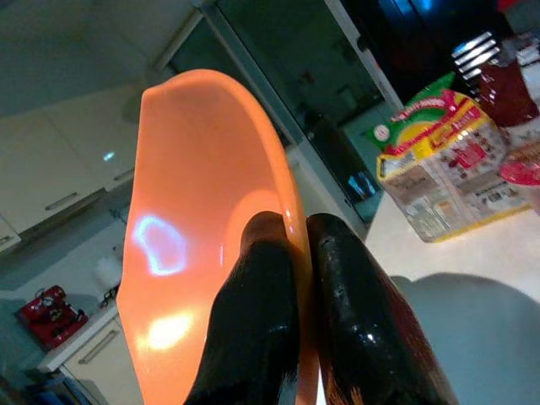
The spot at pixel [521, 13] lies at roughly 40 centimeters from the camera.
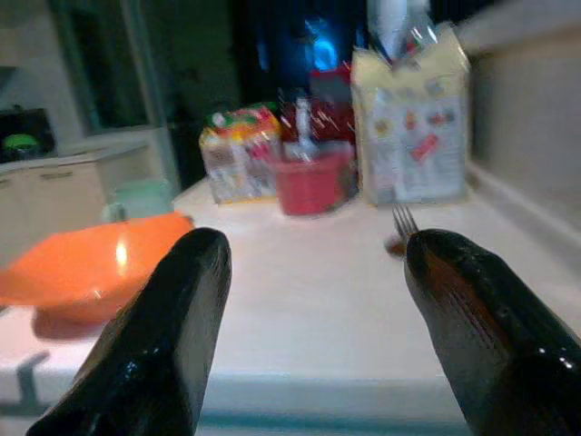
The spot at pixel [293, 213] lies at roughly 57 centimeters from the camera.
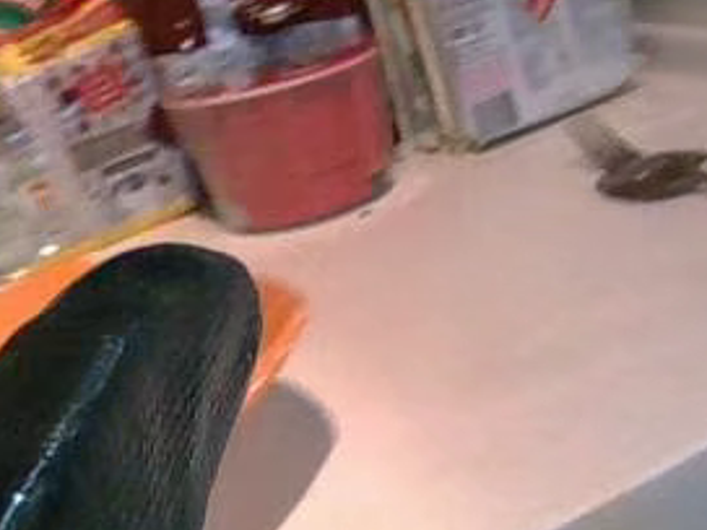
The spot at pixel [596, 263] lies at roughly 44 centimeters from the camera.
